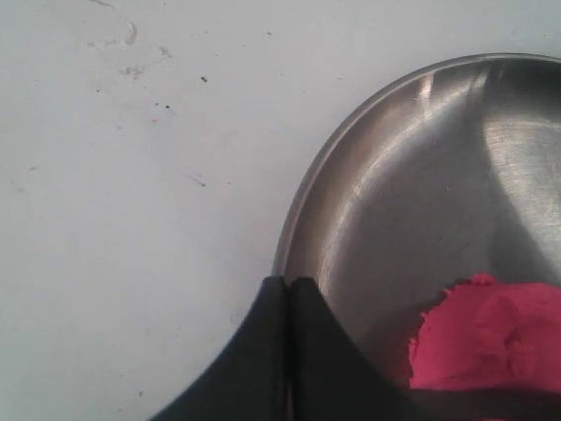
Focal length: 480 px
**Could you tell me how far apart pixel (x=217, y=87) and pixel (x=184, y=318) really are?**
9.0 centimetres.

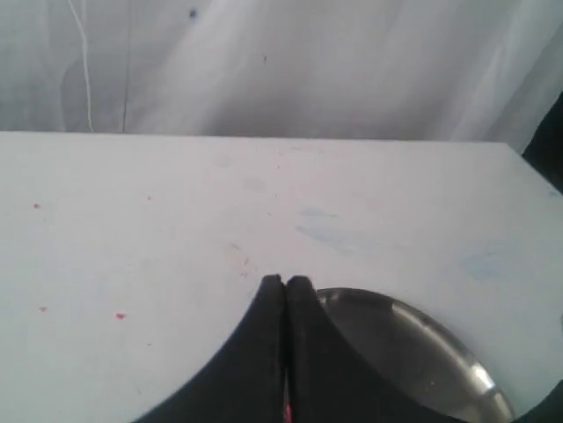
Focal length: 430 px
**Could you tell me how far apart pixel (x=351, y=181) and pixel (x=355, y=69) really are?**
20.8 centimetres.

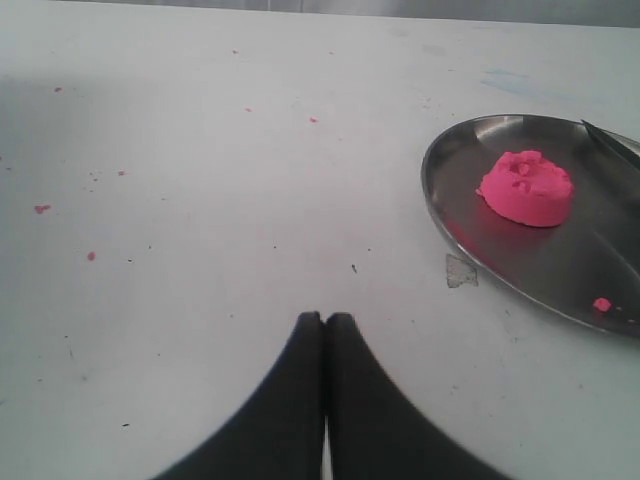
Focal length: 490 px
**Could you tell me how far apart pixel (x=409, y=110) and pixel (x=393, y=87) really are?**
4.9 centimetres.

